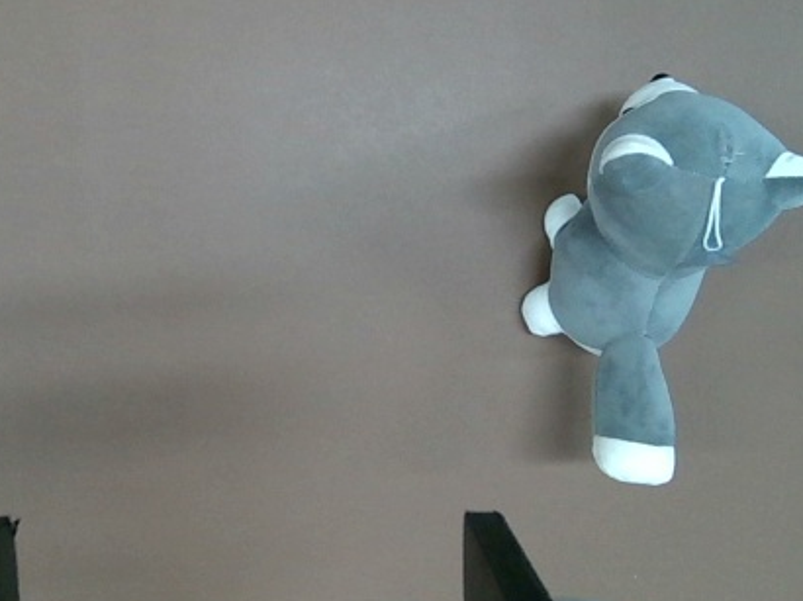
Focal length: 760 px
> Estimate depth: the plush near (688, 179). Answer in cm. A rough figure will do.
Roughly 45 cm.
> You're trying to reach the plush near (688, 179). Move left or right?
Right.
